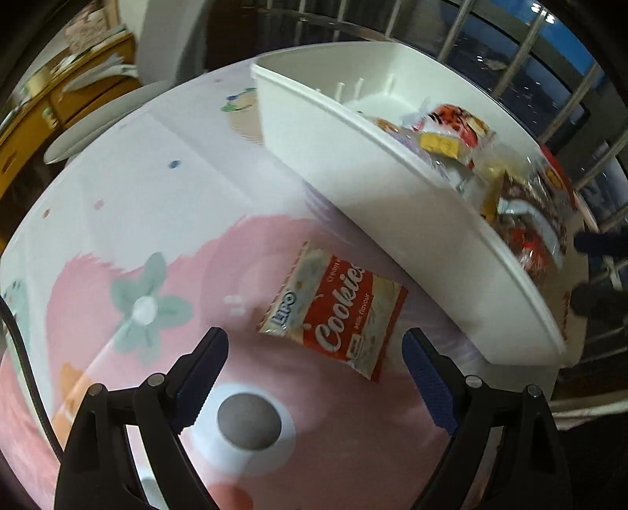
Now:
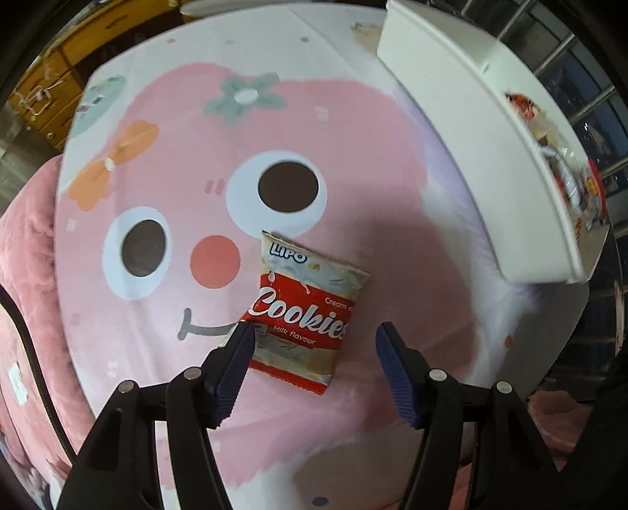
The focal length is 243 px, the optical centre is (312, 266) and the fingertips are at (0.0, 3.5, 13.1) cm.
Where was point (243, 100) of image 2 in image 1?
[145, 319]
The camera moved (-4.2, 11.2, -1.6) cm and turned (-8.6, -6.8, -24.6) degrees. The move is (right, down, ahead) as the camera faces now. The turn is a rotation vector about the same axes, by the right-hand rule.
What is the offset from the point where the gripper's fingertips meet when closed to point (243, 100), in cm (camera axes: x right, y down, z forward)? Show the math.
Match in image 1: (145, 319)
Lens distortion: too large to triangulate
Depth ≈ 17.0 cm
Right of the camera ≈ -6.0 cm
Down from the camera ≈ -14.6 cm
Offset = (right, down, depth) - fingertips = (-6.0, -14.6, 17.0) - (0.0, 3.5, 13.1) = (-6.0, -18.1, 3.9) cm
Between the fingers? no
